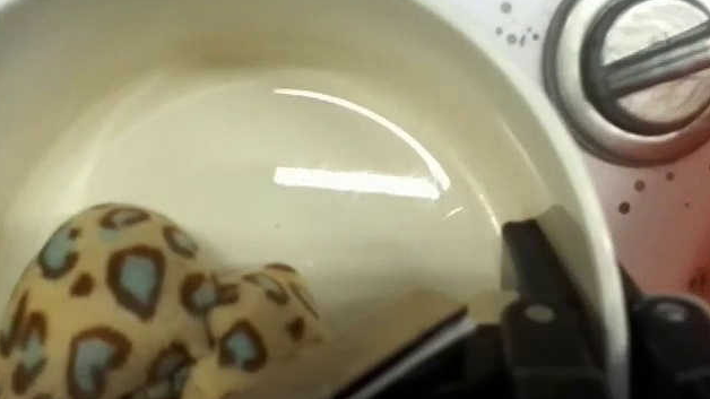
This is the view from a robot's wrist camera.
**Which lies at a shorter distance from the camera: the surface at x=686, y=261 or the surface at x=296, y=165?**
The surface at x=296, y=165

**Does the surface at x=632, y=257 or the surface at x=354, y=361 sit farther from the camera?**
The surface at x=632, y=257

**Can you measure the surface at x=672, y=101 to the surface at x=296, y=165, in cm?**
9.5 cm

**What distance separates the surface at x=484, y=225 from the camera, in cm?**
15.6 cm

